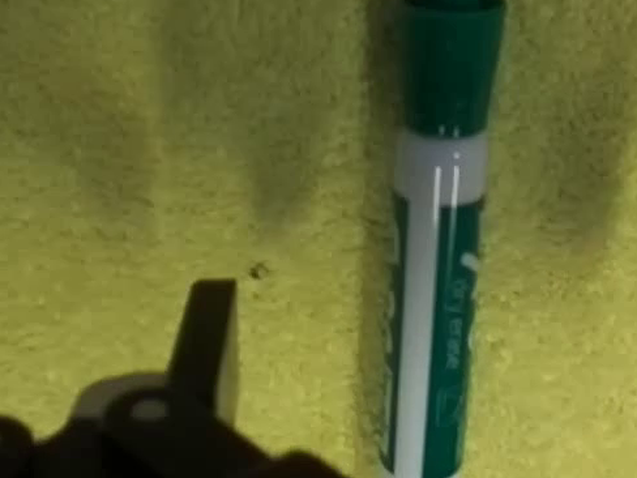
Prompt: From this vantage point, how far off is the green marker at [439, 294], in cm? No need to be exact. Number only.
Response: 18

Prompt: Check whether the distance from the camera to the spot at pixel [308, 358] exceeds 11 cm. Return a boolean.
Response: True

Prompt: What is the true 3D distance from the green marker at [439, 294] to the spot at pixel [141, 13], in cm? No need to be exact. Number only.
Response: 8

Prompt: Report the depth value at the spot at pixel [195, 143]. (Unit: cm) No need to be exact. Number only.
Response: 18

Prompt: Please tell me the depth of the spot at pixel [141, 13] as seen from the camera. (Unit: cm) No need to be exact. Number only.
Response: 17

